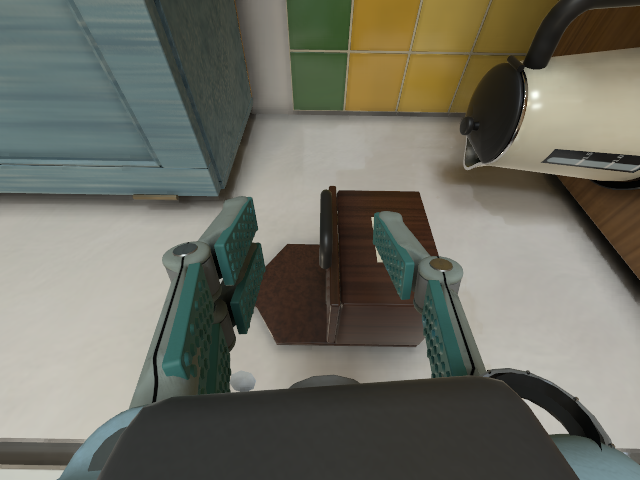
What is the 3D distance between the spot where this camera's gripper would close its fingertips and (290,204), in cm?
36.4

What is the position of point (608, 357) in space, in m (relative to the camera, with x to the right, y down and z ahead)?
(0.348, 0.142, 0.332)

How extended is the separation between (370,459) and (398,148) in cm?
63.6

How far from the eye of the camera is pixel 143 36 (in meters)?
0.274

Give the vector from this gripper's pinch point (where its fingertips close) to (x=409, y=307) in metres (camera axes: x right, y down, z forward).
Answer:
(0.081, 0.056, 0.112)

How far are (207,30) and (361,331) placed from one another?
44.4 cm

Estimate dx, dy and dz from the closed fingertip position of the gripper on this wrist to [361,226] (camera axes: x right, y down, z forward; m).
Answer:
(0.046, -0.018, 0.166)

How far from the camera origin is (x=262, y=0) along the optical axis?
1.668 feet

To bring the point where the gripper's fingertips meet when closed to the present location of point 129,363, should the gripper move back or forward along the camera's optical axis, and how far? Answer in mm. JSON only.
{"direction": "forward", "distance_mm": 190}

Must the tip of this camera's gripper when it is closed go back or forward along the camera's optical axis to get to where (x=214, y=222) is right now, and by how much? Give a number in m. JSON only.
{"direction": "back", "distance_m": 0.021}

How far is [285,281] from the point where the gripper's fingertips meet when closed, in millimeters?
258

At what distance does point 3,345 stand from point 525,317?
65.5 centimetres

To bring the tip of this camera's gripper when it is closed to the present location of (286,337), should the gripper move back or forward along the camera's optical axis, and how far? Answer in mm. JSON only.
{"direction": "forward", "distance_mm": 201}

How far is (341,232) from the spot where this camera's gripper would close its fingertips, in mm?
162

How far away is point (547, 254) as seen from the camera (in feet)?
1.396

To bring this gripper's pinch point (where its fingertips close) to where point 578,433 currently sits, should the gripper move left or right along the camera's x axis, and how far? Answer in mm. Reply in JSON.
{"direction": "right", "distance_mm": 38}

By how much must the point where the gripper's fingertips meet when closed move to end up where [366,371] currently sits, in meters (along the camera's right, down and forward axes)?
(0.055, 0.149, 0.187)

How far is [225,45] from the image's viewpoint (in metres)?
0.452

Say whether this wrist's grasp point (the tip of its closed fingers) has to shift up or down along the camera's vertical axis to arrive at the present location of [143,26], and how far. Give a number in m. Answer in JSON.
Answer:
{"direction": "up", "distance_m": 0.211}

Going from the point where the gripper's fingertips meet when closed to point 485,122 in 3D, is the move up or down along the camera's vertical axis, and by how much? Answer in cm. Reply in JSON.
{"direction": "up", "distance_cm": 15.1}
